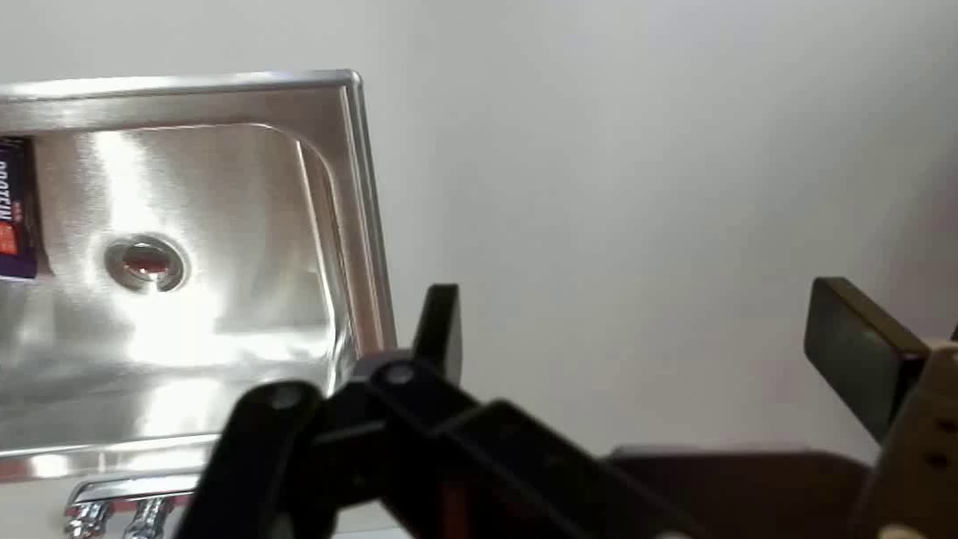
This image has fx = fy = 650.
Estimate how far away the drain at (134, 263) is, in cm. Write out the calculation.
Real size ≈ 6.9 cm
Opposite edges: (106, 263), (182, 263)
Size in the image = 182 - 106 = 76 px
Depth = focal length * real size / size in the image = 650 * 6.9 / 76 = 59.0 cm
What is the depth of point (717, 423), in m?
0.655
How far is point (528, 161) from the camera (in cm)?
47.7
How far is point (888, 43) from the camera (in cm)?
45.8
